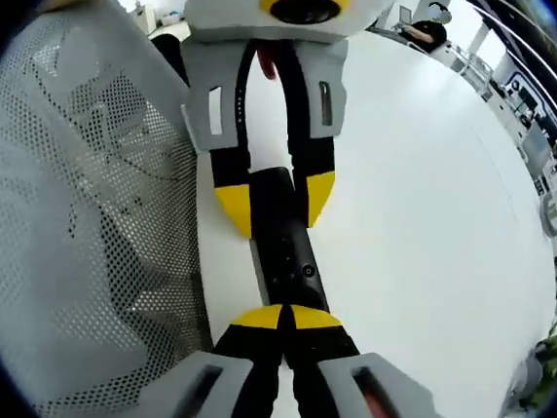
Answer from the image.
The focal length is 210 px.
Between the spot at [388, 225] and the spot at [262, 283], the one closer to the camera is the spot at [262, 283].
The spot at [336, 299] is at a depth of 14 cm.
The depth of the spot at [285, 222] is 14 cm.
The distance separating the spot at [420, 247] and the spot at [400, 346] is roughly 9 cm.
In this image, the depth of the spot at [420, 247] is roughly 16 cm.
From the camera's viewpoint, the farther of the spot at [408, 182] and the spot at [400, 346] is the spot at [408, 182].
